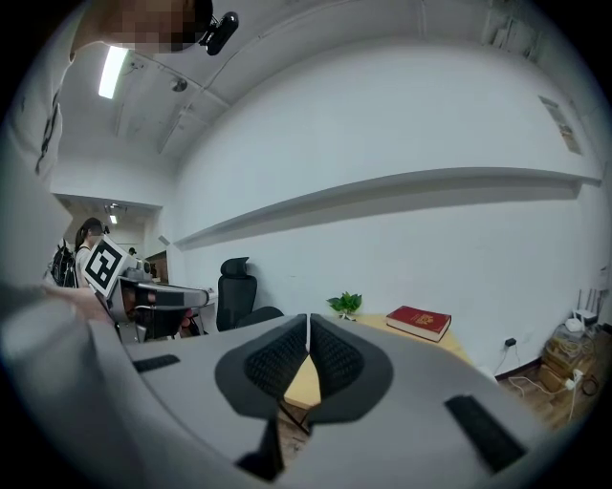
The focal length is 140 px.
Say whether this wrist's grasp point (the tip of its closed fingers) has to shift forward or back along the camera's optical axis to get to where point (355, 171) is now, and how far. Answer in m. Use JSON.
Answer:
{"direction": "forward", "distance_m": 0.598}

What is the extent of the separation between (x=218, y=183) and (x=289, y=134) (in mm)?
894

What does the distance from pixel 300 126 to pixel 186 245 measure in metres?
2.41

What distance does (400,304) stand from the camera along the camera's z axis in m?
0.73

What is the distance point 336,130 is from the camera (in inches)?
29.77

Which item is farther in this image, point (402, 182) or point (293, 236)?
point (293, 236)

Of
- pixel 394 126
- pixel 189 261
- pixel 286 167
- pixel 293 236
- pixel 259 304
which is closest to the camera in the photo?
pixel 394 126

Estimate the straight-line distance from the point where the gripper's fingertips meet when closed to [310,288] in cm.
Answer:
91.8

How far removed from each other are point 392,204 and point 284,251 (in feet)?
2.63

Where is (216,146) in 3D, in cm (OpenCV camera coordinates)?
(-112.7, -120.3, 141.4)

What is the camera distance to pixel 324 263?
94.5 centimetres

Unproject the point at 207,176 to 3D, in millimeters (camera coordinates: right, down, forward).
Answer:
(-1190, -807, 1433)

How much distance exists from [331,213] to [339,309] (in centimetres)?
62.5

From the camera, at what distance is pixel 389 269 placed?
76.5 centimetres

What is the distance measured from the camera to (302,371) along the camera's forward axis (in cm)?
42.7

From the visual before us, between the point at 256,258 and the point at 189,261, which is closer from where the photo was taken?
the point at 256,258

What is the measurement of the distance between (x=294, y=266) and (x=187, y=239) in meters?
1.81

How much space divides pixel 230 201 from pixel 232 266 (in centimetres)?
58.2

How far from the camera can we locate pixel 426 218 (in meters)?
0.68

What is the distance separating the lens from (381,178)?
25.86 inches

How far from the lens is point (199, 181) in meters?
1.54

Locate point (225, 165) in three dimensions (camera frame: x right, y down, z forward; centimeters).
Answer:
(-84.8, -80.3, 126.3)

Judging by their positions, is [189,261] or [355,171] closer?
[355,171]

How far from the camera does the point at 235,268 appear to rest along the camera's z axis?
1131mm

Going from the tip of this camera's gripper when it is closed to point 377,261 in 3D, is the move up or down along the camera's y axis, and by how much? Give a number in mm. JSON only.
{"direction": "down", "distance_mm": 50}

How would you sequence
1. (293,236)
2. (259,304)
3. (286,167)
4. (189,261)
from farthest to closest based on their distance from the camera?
(189,261) → (259,304) → (293,236) → (286,167)

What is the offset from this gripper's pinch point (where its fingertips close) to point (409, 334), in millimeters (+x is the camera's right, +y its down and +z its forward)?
(470, 362, 405)
